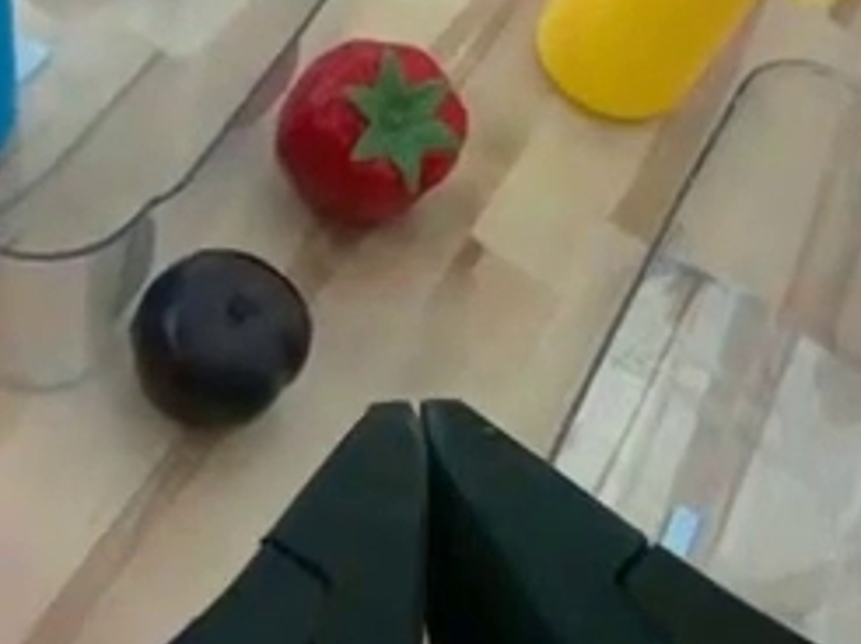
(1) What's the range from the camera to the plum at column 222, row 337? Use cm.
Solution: Roughly 34.6 centimetres.
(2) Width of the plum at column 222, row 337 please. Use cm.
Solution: Probably around 5.7 centimetres.
